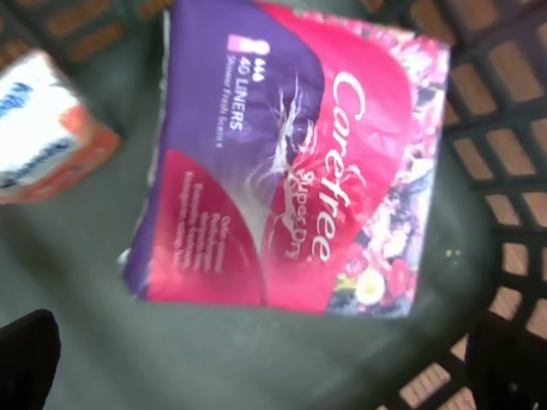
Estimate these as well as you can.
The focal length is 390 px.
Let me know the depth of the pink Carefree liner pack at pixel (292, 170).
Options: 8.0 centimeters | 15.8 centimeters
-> 15.8 centimeters
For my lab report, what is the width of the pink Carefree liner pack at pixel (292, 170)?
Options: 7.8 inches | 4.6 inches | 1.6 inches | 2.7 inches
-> 4.6 inches
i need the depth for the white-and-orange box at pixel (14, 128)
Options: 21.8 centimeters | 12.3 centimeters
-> 12.3 centimeters
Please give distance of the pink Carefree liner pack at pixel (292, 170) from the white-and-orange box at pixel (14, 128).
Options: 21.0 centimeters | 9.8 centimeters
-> 9.8 centimeters
